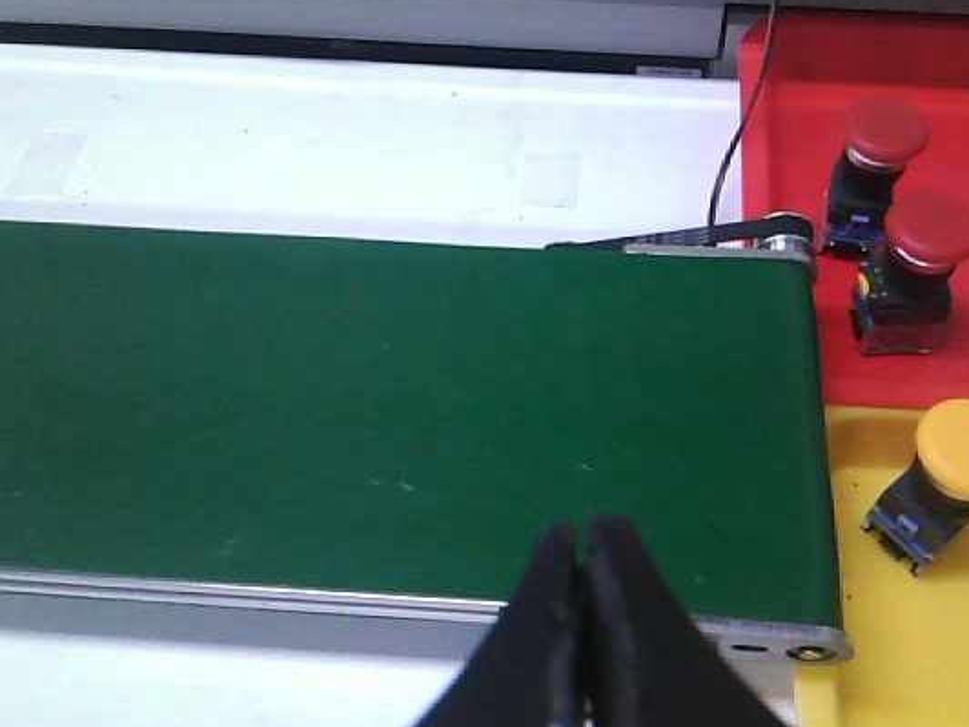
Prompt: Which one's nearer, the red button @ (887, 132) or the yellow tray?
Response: the yellow tray

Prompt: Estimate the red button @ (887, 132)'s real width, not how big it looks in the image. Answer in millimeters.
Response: 35 mm

